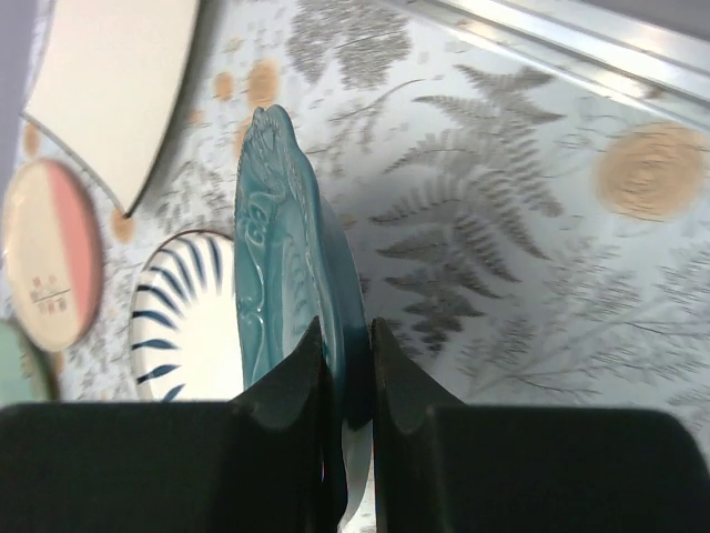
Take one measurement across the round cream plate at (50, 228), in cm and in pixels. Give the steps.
True size ≈ 20.4 cm
Edge pixels: (42, 160), (64, 348)
Size in the image = √((64 − 42)² + (348 − 160)²) = 189 px
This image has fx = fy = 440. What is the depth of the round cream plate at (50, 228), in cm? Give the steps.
Distance = focal length × true size ÷ size in the image = 440 × 20.4 ÷ 189 = 47.5 cm
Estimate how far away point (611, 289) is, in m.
0.198
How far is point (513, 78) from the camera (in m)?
0.212
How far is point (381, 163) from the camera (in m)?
0.255
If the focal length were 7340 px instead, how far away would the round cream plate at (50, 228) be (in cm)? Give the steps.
Distance = focal length × true size ÷ size in the image = 7340 × 20.4 ÷ 189 = 792.3 cm
